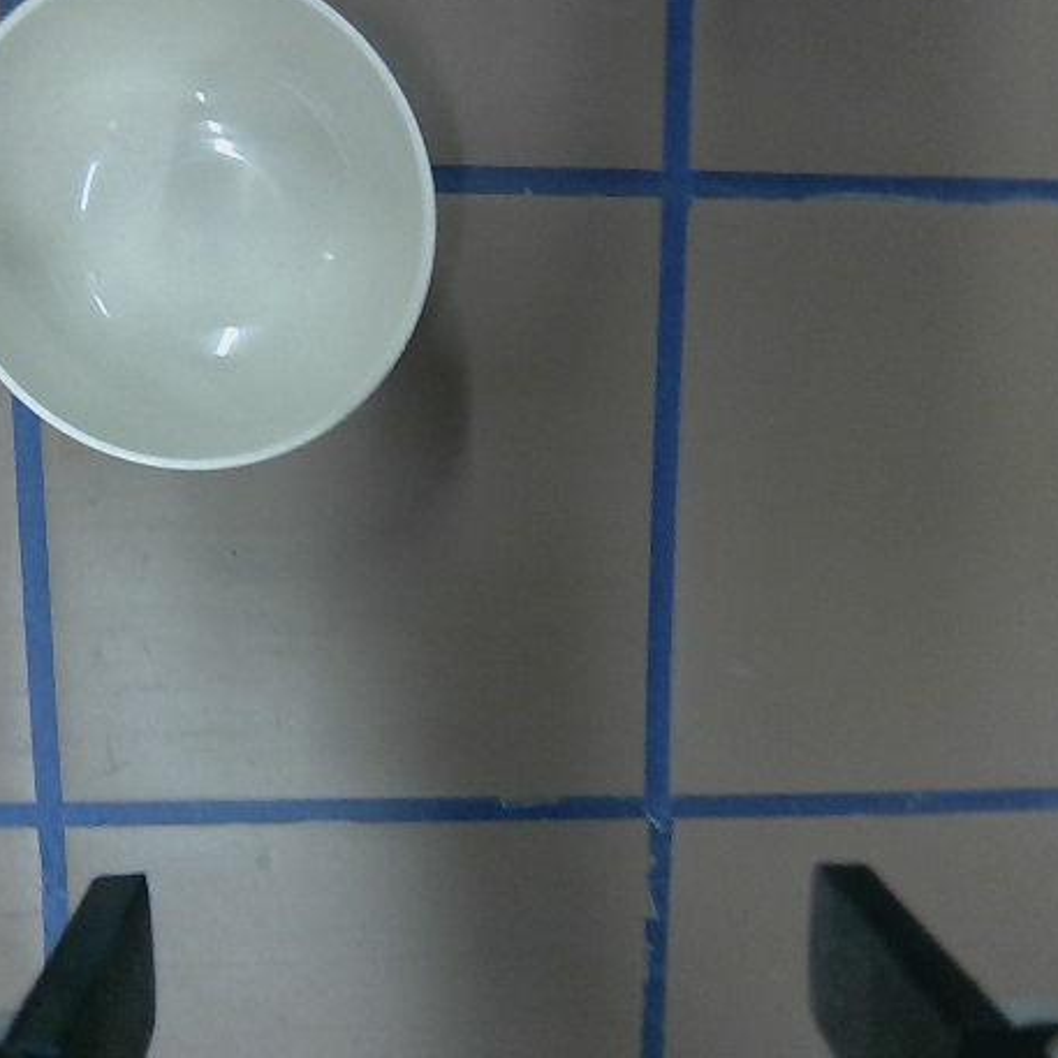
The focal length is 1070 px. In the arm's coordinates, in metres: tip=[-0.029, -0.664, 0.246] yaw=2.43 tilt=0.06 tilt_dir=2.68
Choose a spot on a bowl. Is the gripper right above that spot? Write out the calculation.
Bowl: pixel (186, 200)
Where the gripper would land: (389, 591)
Error right in the image ≈ -0.070 m
Error up in the image ≈ 0.147 m
Image right, in the arm's axes = (cos(yaw), sin(yaw)) = (cos(2.43), sin(2.43)) = (-0.757, 0.653)
Image up, in the arm's axes = (-sin(yaw), cos(yaw)) = (-0.653, -0.757)
Move = error right * image right + error up * image up = -0.070 * (-0.757, 0.653) + 0.147 * (-0.653, -0.757) = (-0.043, -0.157) m
New position = tip + move = (-0.029, -0.664) + (-0.043, -0.157) = (-0.072, -0.821) m
Length of the move = sqrt((-0.043)^2 + (-0.157)^2) = 0.163 m
Lined up (within 0.02 m)? 0.163 >= 0.02, so no
